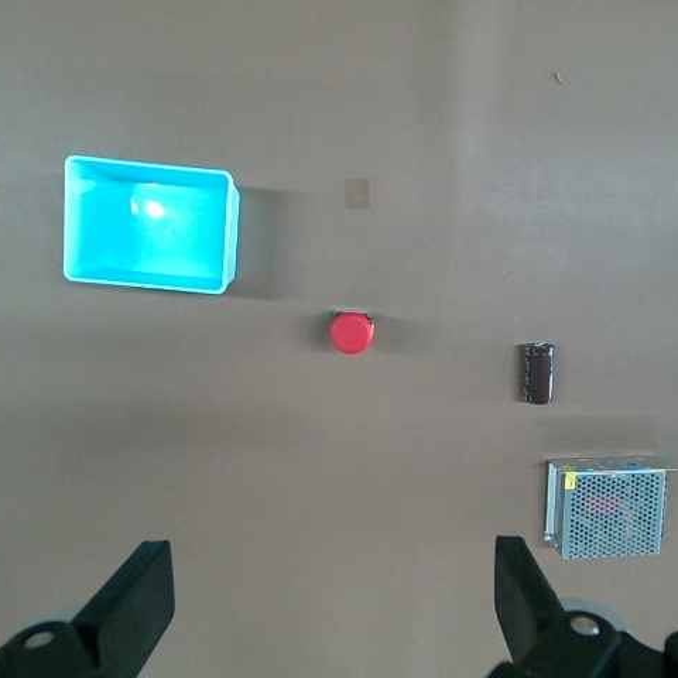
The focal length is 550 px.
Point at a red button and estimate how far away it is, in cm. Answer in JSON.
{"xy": [352, 331], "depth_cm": 50.5}
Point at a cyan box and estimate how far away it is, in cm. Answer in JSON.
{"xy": [147, 223], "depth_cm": 55.5}
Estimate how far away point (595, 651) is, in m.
0.10
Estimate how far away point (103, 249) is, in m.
0.55
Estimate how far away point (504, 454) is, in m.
0.61
